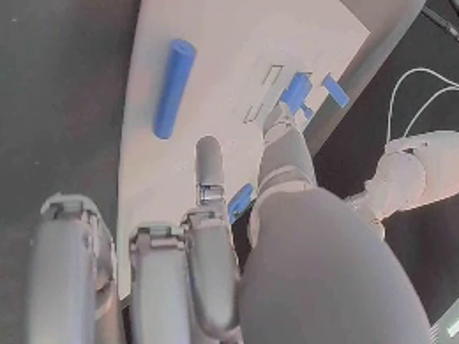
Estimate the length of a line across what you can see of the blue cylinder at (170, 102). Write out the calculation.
Physical size ≈ 4.9 cm
Opposite edges: (163, 139), (184, 41)
Size in pixels = sqrt((184 - 163)^2 + (139 - 41)^2) = 100 px
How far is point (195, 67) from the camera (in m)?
0.138
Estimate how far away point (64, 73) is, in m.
0.078
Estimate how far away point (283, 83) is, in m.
0.239
